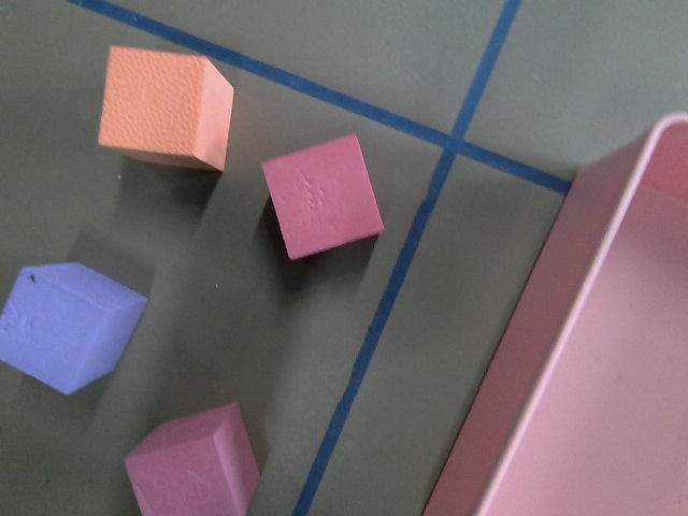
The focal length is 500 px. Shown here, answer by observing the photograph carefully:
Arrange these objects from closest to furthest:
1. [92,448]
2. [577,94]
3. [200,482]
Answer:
[200,482] → [577,94] → [92,448]

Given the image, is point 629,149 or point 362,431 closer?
point 629,149

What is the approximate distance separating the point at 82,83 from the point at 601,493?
1.569 feet

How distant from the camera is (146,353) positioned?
0.366 meters

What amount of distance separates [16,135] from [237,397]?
0.251m

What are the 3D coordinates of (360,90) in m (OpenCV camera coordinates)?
(0.011, -0.118, 0.353)

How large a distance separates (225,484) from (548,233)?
0.273m

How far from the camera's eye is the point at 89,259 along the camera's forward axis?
1.198 ft

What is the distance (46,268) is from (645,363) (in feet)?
1.356

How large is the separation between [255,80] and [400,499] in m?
0.322

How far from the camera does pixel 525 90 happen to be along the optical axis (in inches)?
13.75

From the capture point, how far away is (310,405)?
0.363 m

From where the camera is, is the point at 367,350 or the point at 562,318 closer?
the point at 562,318

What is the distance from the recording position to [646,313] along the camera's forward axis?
350 mm

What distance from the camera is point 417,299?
35.7 cm

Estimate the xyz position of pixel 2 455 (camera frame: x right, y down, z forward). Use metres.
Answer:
(-0.259, 0.151, 0.374)

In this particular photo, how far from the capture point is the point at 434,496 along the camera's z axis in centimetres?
35.2

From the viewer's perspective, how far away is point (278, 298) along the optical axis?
14.22 inches

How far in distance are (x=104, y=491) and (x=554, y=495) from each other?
13.05 inches

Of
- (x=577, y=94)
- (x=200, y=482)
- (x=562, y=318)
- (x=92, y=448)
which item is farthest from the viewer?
(x=92, y=448)

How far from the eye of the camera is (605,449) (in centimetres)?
35.5

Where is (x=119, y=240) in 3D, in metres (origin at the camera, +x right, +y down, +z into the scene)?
(-0.165, -0.012, 0.364)
